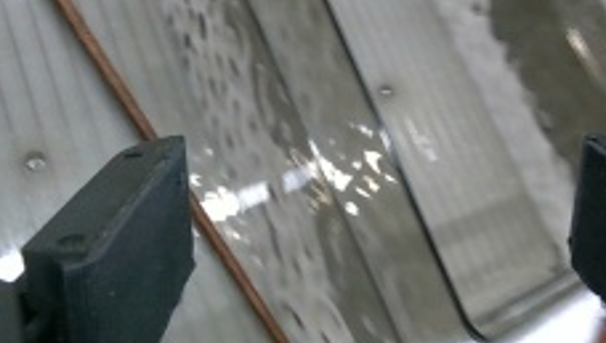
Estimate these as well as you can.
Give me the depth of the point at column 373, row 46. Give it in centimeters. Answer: 34 cm
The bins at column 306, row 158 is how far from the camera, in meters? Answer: 0.20 m
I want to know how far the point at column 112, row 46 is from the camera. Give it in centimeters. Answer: 27 cm
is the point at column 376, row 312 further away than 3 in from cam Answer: Yes
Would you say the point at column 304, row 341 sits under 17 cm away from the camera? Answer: No
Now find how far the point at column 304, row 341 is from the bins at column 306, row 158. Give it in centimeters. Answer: 8 cm
